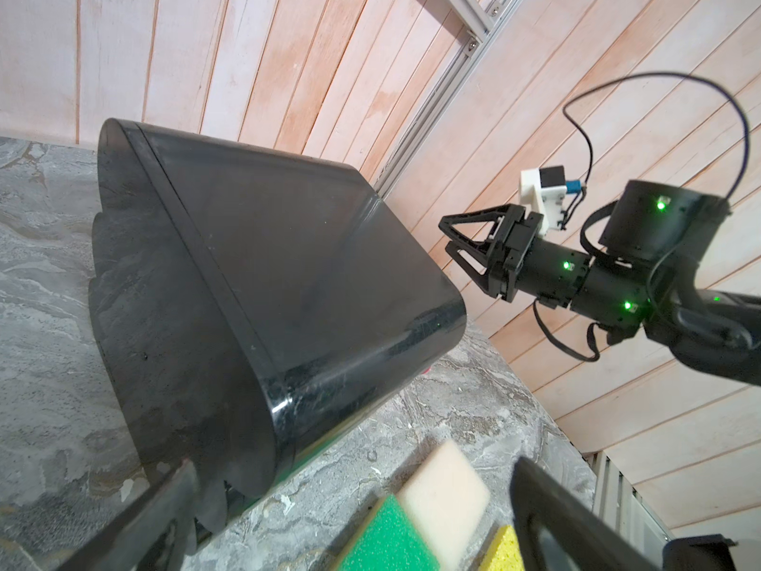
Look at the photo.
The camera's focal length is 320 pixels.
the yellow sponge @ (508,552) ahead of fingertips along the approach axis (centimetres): 12.1
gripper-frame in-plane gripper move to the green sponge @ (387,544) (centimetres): right by 3.0; down by 21.1
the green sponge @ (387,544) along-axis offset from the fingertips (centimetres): 8.9
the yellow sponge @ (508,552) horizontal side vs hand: right
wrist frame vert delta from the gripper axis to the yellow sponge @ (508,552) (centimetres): down by 29.0
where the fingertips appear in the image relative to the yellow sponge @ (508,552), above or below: above
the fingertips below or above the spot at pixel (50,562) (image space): above
